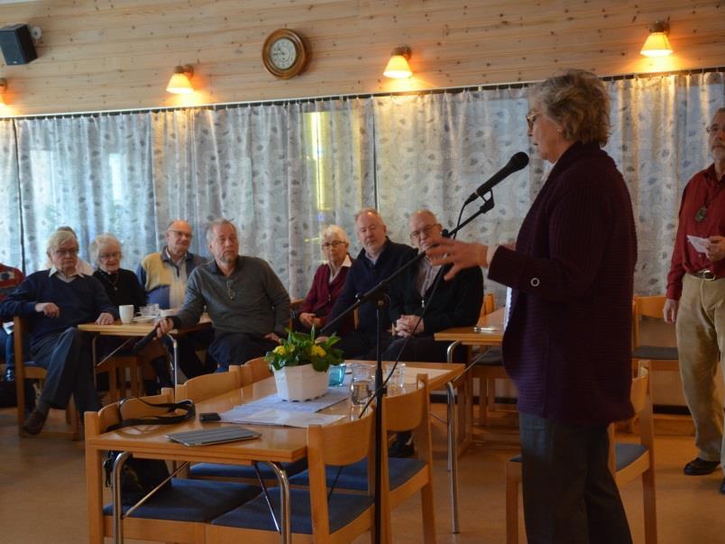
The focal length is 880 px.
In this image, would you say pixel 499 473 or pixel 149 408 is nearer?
pixel 149 408

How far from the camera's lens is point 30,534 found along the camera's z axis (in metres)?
3.71

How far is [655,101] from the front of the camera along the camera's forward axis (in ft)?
18.0

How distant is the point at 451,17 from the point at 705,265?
2.80 meters

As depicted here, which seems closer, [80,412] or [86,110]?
[80,412]

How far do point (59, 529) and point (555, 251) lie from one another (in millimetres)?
2682

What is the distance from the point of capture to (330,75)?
247 inches

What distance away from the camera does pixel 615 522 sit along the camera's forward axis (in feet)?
7.83

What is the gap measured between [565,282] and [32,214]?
19.6ft

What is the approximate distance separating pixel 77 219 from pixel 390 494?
5.05 meters

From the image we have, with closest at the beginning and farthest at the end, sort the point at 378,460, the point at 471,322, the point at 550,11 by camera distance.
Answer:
the point at 378,460, the point at 471,322, the point at 550,11

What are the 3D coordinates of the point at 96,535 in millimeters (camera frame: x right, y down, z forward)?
(-739, 733, 2459)

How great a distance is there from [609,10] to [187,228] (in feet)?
10.6

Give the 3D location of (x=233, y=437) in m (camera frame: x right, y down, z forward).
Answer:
(-0.35, 0.44, 2.36)

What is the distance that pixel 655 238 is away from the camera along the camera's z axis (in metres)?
5.55

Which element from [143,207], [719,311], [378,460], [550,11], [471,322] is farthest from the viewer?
[143,207]

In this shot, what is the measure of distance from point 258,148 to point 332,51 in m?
0.89

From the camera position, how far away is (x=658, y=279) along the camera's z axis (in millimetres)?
5544

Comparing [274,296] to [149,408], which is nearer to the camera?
[149,408]

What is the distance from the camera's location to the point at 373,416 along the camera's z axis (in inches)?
94.7

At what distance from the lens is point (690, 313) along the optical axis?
4.03 m

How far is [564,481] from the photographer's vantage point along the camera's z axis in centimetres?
220

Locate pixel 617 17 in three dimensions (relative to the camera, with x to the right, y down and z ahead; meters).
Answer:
(1.62, -1.62, 5.53)
